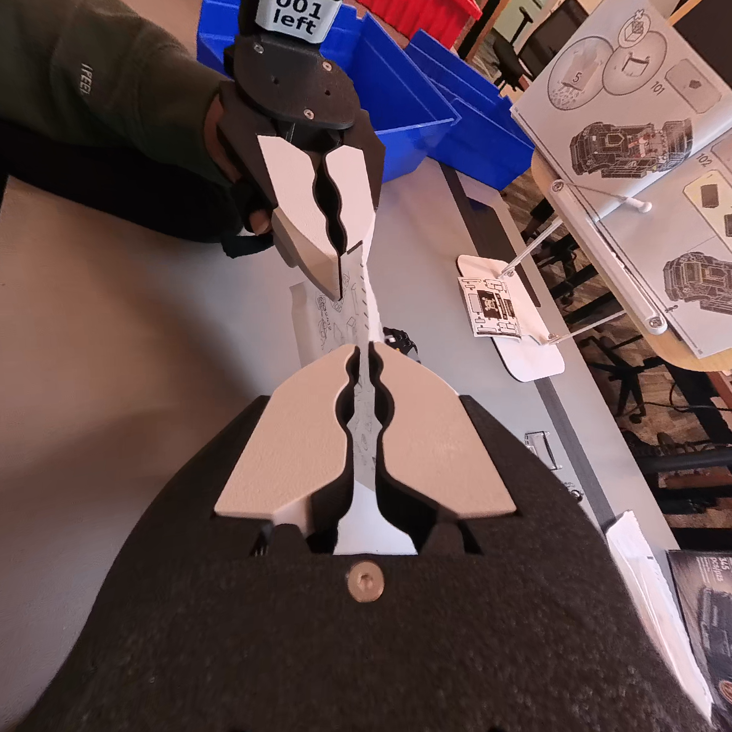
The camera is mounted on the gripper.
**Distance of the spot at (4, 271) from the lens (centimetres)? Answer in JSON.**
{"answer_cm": 19.9}

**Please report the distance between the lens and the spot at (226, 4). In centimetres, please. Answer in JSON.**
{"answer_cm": 31.8}

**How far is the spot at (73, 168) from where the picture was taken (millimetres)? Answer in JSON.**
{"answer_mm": 230}

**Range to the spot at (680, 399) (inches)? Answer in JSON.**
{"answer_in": 114.7}

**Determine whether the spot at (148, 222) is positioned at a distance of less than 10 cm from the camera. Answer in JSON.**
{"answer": false}

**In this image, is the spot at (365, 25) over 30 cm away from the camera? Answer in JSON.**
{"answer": true}

